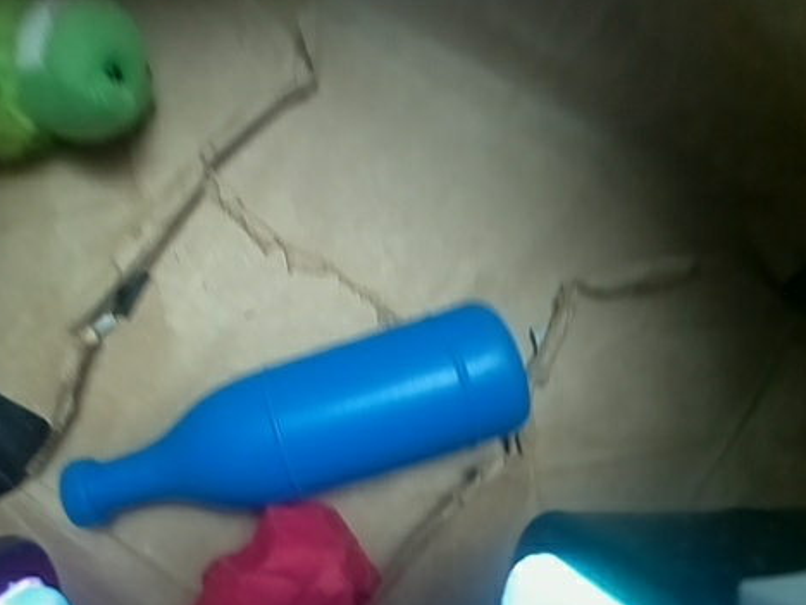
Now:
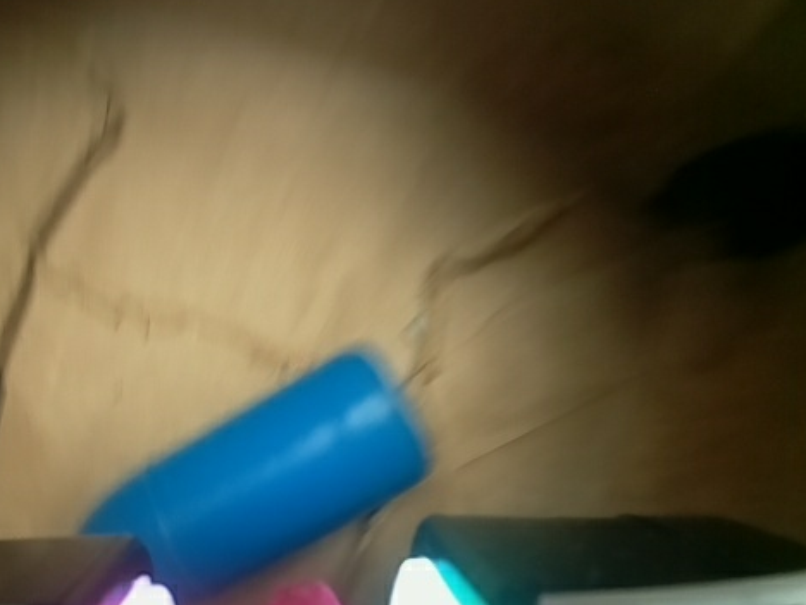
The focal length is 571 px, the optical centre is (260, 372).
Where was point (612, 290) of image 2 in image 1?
[724, 352]
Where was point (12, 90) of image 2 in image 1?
[229, 32]
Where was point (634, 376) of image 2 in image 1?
[727, 437]
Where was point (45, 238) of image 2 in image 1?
[222, 164]
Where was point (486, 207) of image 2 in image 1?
[626, 246]
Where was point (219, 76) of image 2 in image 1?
[414, 68]
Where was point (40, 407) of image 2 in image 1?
[173, 309]
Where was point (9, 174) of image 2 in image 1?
[206, 102]
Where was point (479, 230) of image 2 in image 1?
[614, 264]
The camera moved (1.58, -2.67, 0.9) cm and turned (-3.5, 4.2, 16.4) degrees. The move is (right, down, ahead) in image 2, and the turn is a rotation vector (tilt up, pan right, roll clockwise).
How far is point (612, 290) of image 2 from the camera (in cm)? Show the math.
Same point in image 1: (724, 352)
Lens distortion: too large to triangulate
Depth by eye: about 14.3 cm
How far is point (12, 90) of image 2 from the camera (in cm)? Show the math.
Same point in image 1: (229, 32)
Lens distortion: too large to triangulate
Depth by eye: about 14.8 cm
